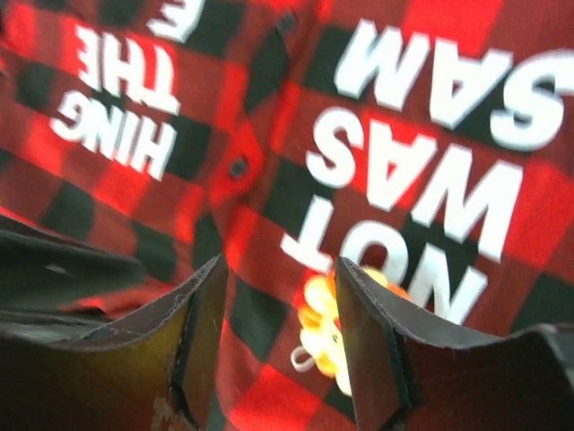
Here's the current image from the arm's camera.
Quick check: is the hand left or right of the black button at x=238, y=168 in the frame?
right

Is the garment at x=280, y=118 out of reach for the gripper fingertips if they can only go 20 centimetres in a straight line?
no

